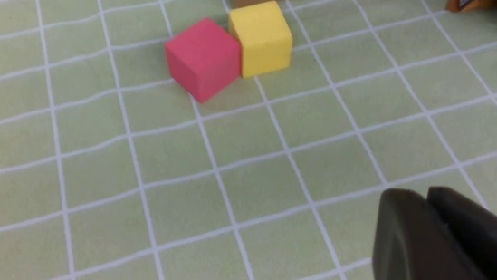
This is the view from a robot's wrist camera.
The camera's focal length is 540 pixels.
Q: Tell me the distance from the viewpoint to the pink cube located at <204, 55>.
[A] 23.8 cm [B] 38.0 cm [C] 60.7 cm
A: [B] 38.0 cm
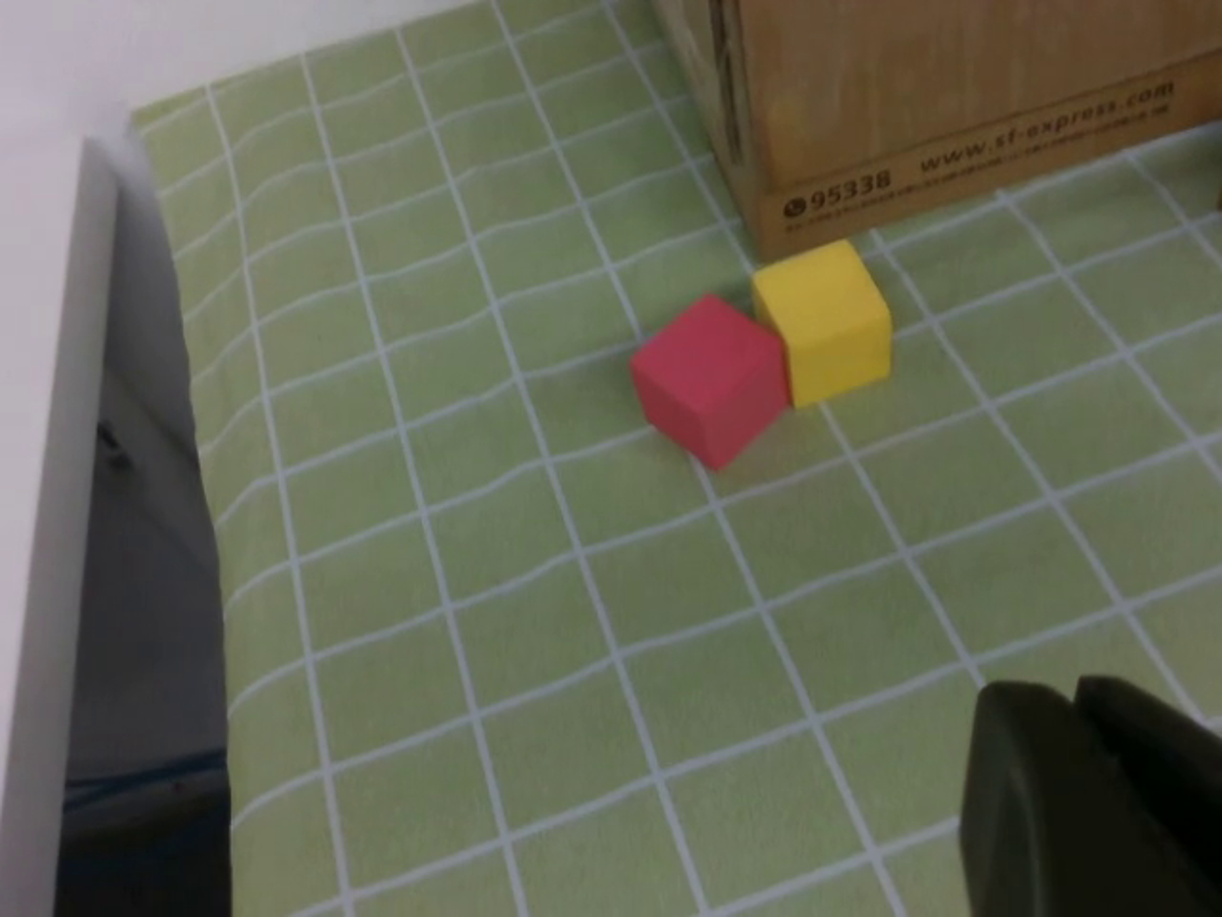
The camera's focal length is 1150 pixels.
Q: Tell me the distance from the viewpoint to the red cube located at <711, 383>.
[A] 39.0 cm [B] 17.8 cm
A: [A] 39.0 cm
